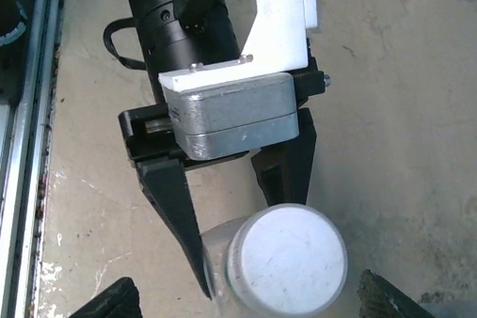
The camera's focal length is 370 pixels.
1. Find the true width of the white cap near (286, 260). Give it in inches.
1.6 in
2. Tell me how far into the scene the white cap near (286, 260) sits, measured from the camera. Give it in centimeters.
12.2 cm
